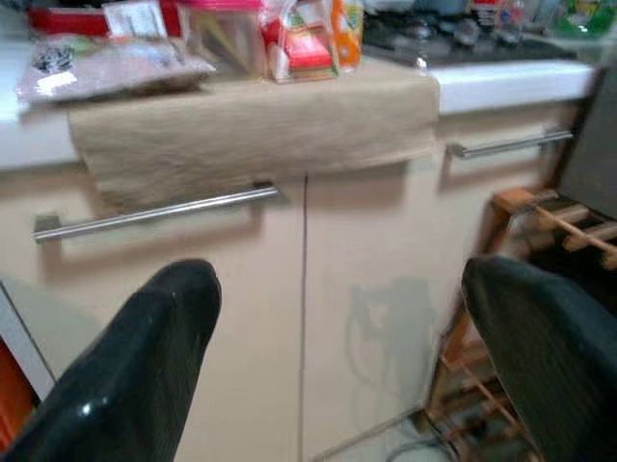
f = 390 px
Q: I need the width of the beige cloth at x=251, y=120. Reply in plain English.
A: It's about 0.080 m across.
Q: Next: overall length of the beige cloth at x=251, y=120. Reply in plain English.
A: Looks like 0.303 m.
